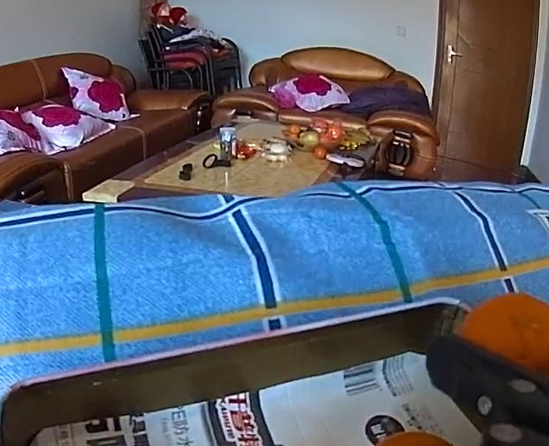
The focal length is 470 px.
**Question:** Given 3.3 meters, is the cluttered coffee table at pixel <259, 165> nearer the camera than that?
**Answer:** Yes

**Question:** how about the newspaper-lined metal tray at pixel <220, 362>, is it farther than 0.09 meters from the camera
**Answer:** Yes

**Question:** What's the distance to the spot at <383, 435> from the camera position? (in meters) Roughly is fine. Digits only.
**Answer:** 0.2

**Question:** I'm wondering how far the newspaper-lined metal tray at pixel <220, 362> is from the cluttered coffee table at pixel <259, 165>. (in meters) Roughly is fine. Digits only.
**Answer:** 1.5

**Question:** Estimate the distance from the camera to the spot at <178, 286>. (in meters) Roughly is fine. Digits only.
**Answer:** 0.2

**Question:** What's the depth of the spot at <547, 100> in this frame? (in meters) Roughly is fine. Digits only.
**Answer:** 3.5

